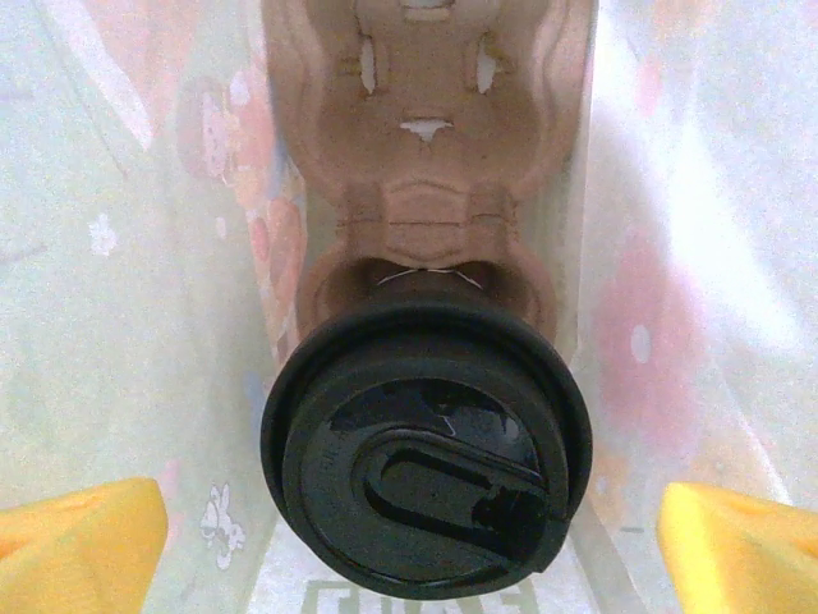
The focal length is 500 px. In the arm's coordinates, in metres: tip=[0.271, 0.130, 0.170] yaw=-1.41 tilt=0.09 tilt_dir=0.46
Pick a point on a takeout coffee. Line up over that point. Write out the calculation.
Takeout coffee: at (428, 459)
Spot straight below the gripper: (415, 425)
Error right in the image: about 0.004 m
Error up in the image: about -0.009 m
Image right, in the arm's axes = (cos(yaw), sin(yaw)) = (cos(-1.41), sin(-1.41)) = (0.160, -0.987)
Image up, in the arm's axes = (-sin(yaw), cos(yaw)) = (0.987, 0.160)
Move = error right * image right + error up * image up = 0.004 * (0.160, -0.987) + (-0.009) * (0.987, 0.160) = (-0.008, -0.005) m
New position = tip + move = (0.271, 0.130) + (-0.008, -0.005) = (0.263, 0.125) m
Distance to move = sqrt((-0.008)^2 + (-0.005)^2) = 0.009 m
Lined up before moving (within 0.02 m)? 0.009 < 0.02, so yes
